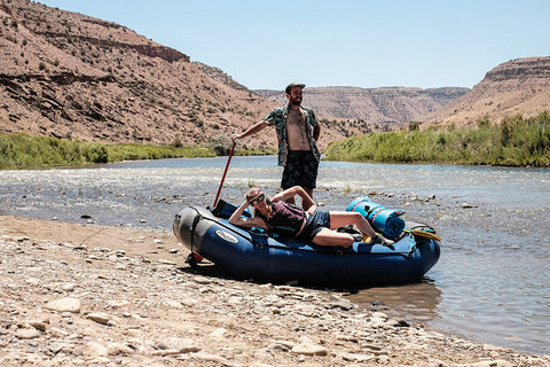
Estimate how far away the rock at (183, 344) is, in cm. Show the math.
Edges: (162, 343), (200, 346)
Real size ≈ 28.0 cm
Size in the image = sqrt((200 - 162)^2 + (346 - 343)^2) = 38 px
Focal length ≈ 590 px
Distance = focal length * real size / size in the image = 590 * 28.0 / 38 = 434.7 cm
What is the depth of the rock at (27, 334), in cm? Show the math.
Edges: (15, 334), (40, 333)
Real size ≈ 17.2 cm
Size in the image = sqrt((40 - 15)^2 + (334 - 333)^2) = 25 px
Distance = focal length * real size / size in the image = 590 * 17.2 / 25 = 405.9 cm
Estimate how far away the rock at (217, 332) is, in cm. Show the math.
Edges: (209, 333), (226, 332)
Real size ≈ 14.4 cm
Size in the image = sqrt((226 - 209)^2 + (333 - 332)^2) = 17 px
Distance = focal length * real size / size in the image = 590 * 14.4 / 17 = 499.8 cm
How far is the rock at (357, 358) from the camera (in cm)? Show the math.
Edges: (339, 356), (375, 358)
Real size ≈ 28.0 cm
Size in the image = sqrt((375 - 339)^2 + (358 - 356)^2) = 36 px
Distance = focal length * real size / size in the image = 590 * 28.0 / 36 = 458.9 cm
